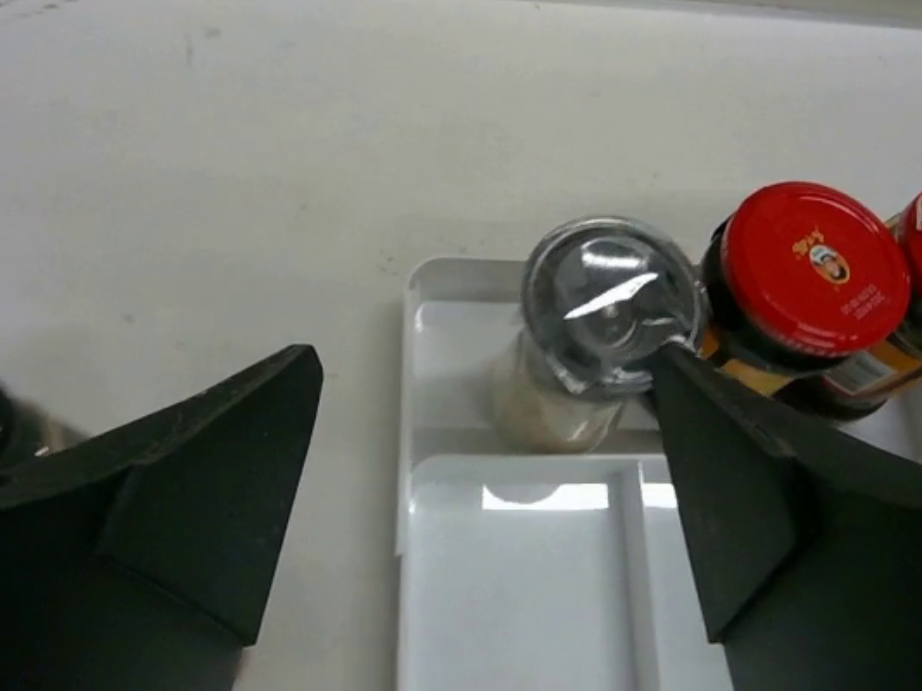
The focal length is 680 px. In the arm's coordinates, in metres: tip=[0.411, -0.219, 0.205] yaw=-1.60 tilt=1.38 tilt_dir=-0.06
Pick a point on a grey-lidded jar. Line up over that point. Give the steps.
Grey-lidded jar: at (606, 304)
Spot straight below the gripper: (440, 509)
Offset right in the image ~ 0.045 m
Offset up in the image ~ 0.042 m
Image right, in the arm's axes = (cos(yaw), sin(yaw)) = (cos(-1.60), sin(-1.60)) = (-0.029, -1.000)
Image up, in the arm's axes = (-sin(yaw), cos(yaw)) = (1.000, -0.029)
Move = offset right * image right + offset up * image up = 0.045 * (-0.029, -1.000) + 0.042 * (1.000, -0.029) = (0.041, -0.046) m
Target = tip + move = (0.411, -0.219) + (0.041, -0.046) = (0.452, -0.265) m
Distance to move = sqrt(0.041**2 + (-0.046)**2) = 0.062 m
Lined up before moving (within 0.02 m)? 0.062 >= 0.02, so no
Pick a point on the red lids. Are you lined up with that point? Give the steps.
Red lids: at (807, 270)
Spot straight below the gripper: (440, 509)
Offset right in the image ~ 0.115 m
Offset up in the image ~ 0.057 m
Image right, in the arm's axes = (cos(yaw), sin(yaw)) = (cos(-1.60), sin(-1.60)) = (-0.029, -1.000)
Image up, in the arm's axes = (-sin(yaw), cos(yaw)) = (1.000, -0.029)
Move = offset right * image right + offset up * image up = 0.115 * (-0.029, -1.000) + 0.057 * (1.000, -0.029) = (0.054, -0.117) m
Target = tip + move = (0.411, -0.219) + (0.054, -0.117) = (0.465, -0.336) m
Distance to move = sqrt(0.054**2 + (-0.117)**2) = 0.129 m
Lined up (within 0.02 m)? 0.129 >= 0.02, so no
